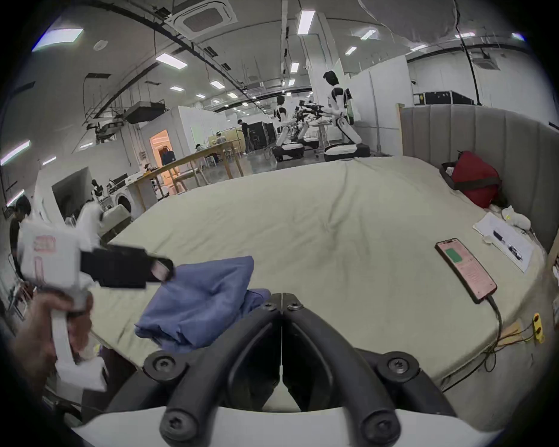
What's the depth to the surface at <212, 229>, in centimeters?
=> 53.0 centimeters or so.
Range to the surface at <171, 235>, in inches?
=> 22.3 inches.
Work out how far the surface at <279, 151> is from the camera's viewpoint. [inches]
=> Depth: 140.5 inches.
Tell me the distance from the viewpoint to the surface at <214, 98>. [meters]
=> The surface at <214, 98> sits about 6.206 meters away.
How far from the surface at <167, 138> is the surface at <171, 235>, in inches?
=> About 304.0 inches apart.
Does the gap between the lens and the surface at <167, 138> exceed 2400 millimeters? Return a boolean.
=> true
